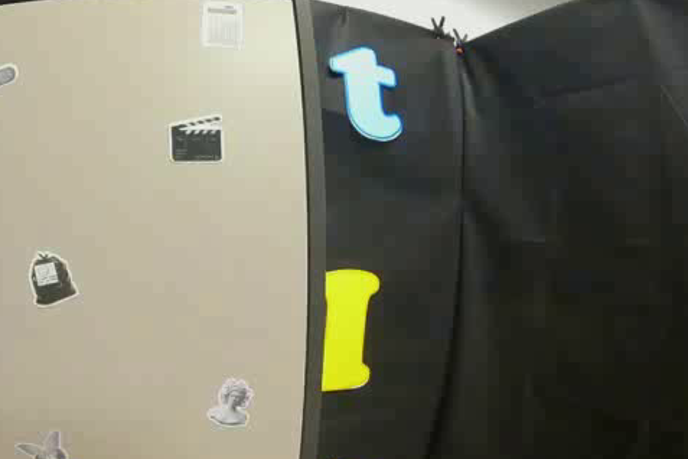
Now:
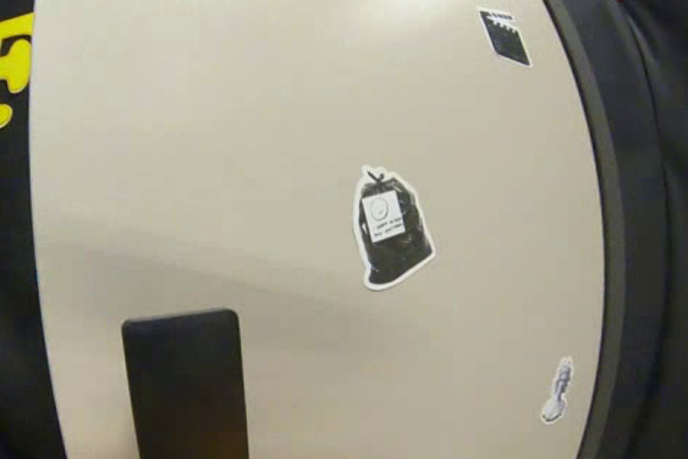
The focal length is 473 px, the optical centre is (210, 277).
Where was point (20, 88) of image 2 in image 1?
out of view
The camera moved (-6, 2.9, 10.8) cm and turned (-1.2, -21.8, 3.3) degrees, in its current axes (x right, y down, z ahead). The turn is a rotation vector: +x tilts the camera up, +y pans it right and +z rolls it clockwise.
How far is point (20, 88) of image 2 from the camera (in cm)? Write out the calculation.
Match in image 1: out of view, so can't triangulate
Estimated depth ≈ 85.0 cm
